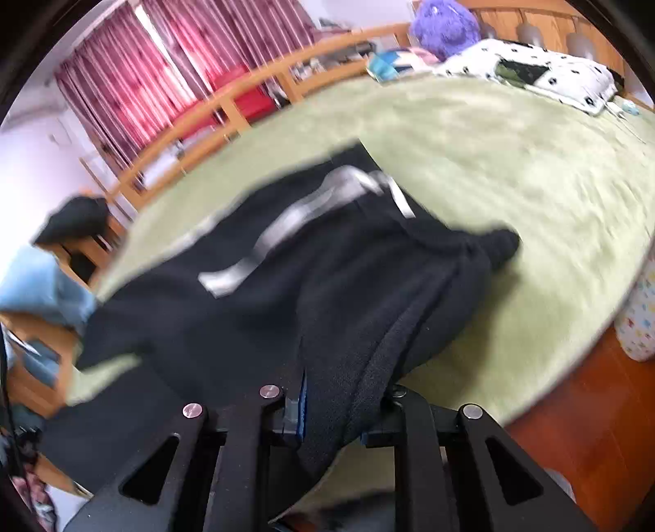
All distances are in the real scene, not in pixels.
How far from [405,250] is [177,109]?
2533mm

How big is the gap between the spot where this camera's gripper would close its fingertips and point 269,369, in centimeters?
9.3

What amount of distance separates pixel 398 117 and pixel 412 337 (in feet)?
1.707

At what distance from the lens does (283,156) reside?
0.552 m

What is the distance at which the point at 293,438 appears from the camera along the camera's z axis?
66mm

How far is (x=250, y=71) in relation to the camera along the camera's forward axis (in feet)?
5.093

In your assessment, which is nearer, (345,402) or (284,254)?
(345,402)

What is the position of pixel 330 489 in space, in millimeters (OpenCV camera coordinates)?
(-1, 149, 134)

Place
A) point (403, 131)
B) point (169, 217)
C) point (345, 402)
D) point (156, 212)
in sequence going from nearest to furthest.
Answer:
point (345, 402) < point (403, 131) < point (169, 217) < point (156, 212)

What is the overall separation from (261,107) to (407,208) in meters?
1.839

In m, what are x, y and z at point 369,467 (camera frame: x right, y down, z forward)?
(0.026, 0.127, 0.135)

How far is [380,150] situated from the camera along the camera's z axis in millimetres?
381

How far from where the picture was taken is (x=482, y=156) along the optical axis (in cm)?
27.1

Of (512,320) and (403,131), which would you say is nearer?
(512,320)

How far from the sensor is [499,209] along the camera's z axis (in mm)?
213

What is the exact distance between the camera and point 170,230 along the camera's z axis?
61.4cm

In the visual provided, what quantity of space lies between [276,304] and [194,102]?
2393 mm

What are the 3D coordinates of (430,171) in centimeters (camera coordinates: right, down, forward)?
(13.0, -14.0, 29.3)

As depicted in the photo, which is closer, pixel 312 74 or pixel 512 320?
pixel 512 320

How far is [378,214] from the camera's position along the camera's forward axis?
0.226m

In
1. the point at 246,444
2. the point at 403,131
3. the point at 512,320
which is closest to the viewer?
the point at 246,444

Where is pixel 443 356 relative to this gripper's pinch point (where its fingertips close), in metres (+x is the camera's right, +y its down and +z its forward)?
(0.079, 0.019, 0.033)

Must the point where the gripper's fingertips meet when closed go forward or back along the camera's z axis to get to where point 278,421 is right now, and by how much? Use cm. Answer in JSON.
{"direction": "back", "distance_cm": 5.8}

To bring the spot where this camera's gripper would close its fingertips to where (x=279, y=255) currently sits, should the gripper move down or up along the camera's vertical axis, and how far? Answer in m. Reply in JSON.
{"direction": "up", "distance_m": 0.060}

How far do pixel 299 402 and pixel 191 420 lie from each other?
37 mm

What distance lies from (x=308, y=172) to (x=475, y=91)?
21.07 inches

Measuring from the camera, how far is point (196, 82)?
147.4 cm
